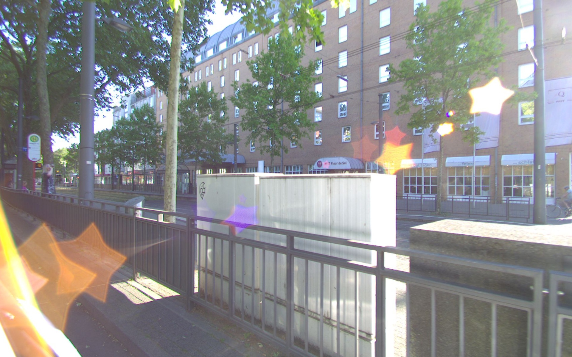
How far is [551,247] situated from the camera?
7.32 meters

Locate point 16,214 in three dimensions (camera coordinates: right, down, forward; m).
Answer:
(-10.49, 1.43, 11.76)

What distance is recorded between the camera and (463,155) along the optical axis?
2489 cm

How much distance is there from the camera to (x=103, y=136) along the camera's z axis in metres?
53.7

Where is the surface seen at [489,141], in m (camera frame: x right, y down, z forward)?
(13.67, -2.32, 19.54)

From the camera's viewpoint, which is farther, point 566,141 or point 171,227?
point 566,141

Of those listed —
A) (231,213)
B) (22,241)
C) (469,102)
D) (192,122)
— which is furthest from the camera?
(192,122)

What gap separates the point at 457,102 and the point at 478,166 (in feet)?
49.5

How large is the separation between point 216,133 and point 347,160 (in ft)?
46.5

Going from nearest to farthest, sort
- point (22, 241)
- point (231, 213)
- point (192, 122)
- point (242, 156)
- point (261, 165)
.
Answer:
1. point (22, 241)
2. point (231, 213)
3. point (192, 122)
4. point (261, 165)
5. point (242, 156)

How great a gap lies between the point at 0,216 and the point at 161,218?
21.3ft

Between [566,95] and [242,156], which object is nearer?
[566,95]

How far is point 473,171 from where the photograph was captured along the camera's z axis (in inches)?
967

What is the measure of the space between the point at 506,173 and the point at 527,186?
5.19ft

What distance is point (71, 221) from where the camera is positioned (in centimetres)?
635

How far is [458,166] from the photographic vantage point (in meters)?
24.8

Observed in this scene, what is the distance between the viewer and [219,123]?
2932 centimetres

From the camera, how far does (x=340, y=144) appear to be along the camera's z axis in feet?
109

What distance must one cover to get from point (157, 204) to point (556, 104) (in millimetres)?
26568

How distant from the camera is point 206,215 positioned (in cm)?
1435

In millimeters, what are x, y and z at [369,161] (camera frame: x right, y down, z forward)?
(9088, -1615, 30741)

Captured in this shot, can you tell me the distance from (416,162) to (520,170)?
746 cm

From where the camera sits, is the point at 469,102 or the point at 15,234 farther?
the point at 469,102
